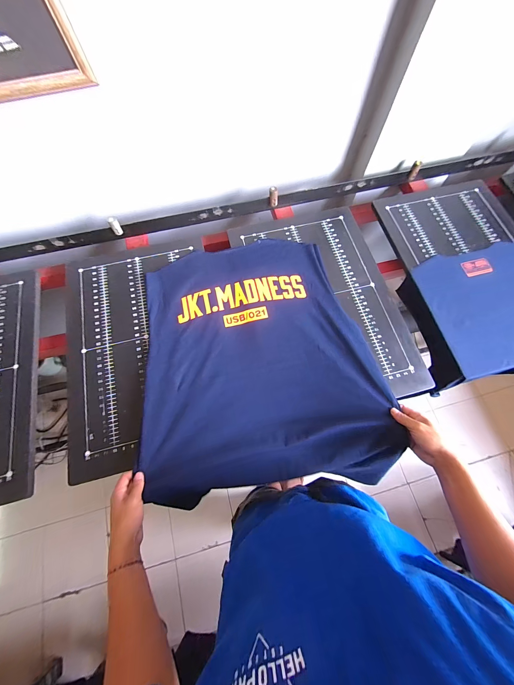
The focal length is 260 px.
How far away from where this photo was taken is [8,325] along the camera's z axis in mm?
706

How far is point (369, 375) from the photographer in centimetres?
60.0

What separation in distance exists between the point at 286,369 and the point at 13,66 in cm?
81.6

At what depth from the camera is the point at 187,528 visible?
4.477 ft

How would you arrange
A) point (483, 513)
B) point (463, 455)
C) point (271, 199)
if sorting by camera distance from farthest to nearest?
point (463, 455) > point (271, 199) > point (483, 513)

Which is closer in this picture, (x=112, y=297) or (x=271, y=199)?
(x=112, y=297)

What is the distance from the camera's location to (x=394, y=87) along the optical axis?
0.66m

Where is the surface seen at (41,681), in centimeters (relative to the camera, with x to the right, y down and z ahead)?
(-93.4, 147.1, 110.7)

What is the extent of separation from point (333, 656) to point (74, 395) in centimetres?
66.3

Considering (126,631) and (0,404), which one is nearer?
(126,631)

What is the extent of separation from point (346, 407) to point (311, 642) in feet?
1.34

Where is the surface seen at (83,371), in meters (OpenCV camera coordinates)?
(-0.439, 0.073, 0.646)

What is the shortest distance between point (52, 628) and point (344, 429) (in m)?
1.81

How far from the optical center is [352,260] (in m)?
0.77

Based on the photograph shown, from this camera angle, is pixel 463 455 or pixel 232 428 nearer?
pixel 232 428

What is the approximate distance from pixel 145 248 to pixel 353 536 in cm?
90.2

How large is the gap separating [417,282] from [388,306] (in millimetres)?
121

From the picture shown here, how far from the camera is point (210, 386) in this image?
629 mm

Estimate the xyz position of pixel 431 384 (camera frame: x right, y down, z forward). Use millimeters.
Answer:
(439, 106, 644)

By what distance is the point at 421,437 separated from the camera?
502 millimetres

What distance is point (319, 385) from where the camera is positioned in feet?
1.99

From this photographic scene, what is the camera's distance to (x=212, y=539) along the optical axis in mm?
1364

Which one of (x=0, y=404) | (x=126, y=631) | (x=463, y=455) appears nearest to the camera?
(x=126, y=631)
